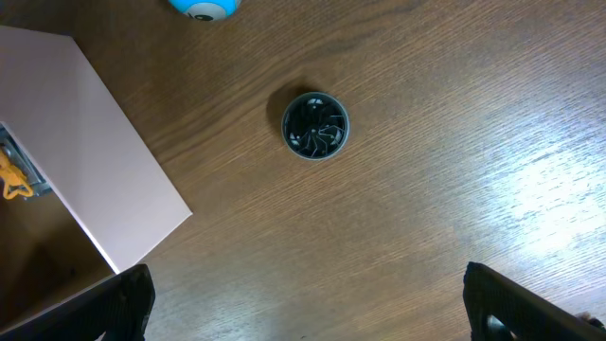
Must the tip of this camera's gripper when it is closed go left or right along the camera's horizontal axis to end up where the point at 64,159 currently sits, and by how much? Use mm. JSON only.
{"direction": "left", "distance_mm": 159}

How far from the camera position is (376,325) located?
30.8 centimetres

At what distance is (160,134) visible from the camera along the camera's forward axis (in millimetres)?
280

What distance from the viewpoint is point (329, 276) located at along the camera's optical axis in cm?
29.9

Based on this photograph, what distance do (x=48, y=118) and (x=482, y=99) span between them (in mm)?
314

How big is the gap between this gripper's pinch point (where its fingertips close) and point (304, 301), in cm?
23.8

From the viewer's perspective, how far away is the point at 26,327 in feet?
0.201

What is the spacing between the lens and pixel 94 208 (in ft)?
0.693

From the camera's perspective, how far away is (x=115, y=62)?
266mm

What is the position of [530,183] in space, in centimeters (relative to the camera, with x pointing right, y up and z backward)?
(18.8, -1.1, -24.9)

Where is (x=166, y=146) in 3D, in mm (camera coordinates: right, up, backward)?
(-124, 21, -282)

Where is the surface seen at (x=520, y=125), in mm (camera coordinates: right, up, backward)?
(172, 34, -237)

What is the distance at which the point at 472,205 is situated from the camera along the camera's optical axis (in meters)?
0.260

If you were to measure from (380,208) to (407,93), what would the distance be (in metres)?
0.101

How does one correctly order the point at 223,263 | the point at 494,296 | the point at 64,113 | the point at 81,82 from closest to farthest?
the point at 494,296 < the point at 64,113 < the point at 81,82 < the point at 223,263

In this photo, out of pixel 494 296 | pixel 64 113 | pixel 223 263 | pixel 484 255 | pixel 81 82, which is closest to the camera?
pixel 494 296

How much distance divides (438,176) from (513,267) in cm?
11.1

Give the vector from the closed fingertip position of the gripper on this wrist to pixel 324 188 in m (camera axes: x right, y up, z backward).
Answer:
(0.022, 0.017, -0.179)

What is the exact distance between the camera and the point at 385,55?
9.29 inches

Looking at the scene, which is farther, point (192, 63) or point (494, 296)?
point (192, 63)

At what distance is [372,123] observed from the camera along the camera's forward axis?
0.252m

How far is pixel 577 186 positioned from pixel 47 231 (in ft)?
1.654

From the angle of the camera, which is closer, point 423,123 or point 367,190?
point 423,123

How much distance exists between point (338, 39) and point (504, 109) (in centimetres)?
13.9

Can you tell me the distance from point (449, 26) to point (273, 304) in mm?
297

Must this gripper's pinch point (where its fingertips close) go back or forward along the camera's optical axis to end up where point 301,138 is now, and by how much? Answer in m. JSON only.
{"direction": "forward", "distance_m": 0.146}
